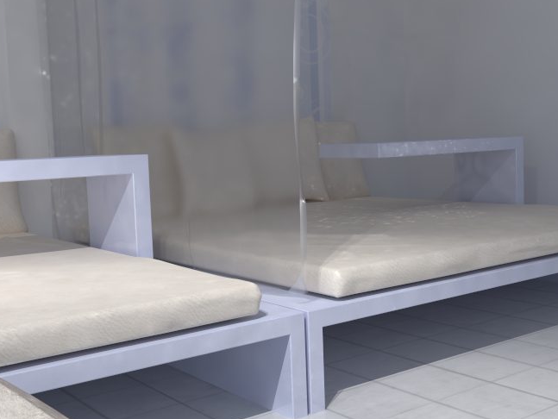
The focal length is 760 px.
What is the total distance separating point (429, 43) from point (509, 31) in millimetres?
624

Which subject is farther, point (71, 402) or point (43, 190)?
point (43, 190)

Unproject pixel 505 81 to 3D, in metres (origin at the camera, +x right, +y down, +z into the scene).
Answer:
(1.36, -0.77, 4.59)

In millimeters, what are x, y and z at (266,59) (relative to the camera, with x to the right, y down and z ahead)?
(-37, -434, 2199)

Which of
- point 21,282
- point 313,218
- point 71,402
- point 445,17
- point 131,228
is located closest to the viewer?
point 21,282

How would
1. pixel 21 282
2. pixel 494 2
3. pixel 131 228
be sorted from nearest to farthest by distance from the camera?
pixel 21 282, pixel 131 228, pixel 494 2

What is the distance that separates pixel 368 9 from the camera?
5.00 metres

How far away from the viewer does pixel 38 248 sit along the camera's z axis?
2.93 m

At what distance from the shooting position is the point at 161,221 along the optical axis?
2851 mm

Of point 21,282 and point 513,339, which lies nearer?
point 21,282

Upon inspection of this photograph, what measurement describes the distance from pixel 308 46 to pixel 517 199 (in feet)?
5.66

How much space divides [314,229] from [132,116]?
0.89 metres

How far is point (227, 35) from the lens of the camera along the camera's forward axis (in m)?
2.36

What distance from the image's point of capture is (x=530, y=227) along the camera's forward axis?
3.05m

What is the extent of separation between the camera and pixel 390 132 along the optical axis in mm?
5174

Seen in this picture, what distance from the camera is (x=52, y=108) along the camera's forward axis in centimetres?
356

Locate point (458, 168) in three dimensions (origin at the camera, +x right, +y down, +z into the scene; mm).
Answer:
(1013, -232, 4338)

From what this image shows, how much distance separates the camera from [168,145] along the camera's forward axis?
266 centimetres

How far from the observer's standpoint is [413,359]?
106 inches

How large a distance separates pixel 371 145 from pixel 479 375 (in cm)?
129

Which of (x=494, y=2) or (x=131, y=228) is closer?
(x=131, y=228)

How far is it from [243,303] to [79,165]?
2.89 ft

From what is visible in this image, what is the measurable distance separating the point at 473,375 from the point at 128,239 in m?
1.28
